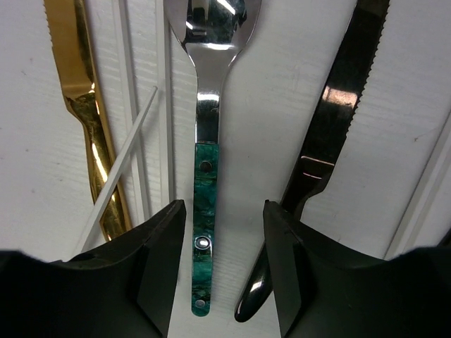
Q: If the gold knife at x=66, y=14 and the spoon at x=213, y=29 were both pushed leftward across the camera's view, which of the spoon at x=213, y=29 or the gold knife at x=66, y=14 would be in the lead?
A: The gold knife.
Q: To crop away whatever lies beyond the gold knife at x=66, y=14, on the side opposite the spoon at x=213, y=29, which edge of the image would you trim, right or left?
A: Left.
